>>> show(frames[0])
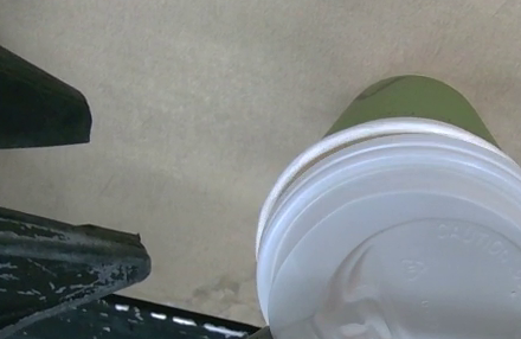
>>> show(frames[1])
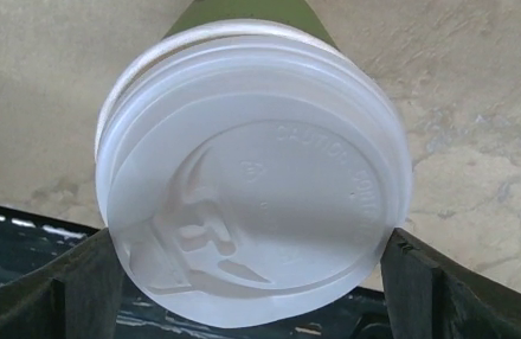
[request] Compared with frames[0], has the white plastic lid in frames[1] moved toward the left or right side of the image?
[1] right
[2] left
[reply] [2]
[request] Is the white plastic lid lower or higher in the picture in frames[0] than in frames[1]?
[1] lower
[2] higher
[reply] [1]
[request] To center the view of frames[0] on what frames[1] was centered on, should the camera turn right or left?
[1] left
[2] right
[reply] [2]
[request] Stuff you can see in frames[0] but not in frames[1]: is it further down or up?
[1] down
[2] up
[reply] [2]
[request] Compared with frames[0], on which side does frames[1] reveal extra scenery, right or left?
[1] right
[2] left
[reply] [1]
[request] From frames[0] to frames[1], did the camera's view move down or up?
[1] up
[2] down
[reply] [2]
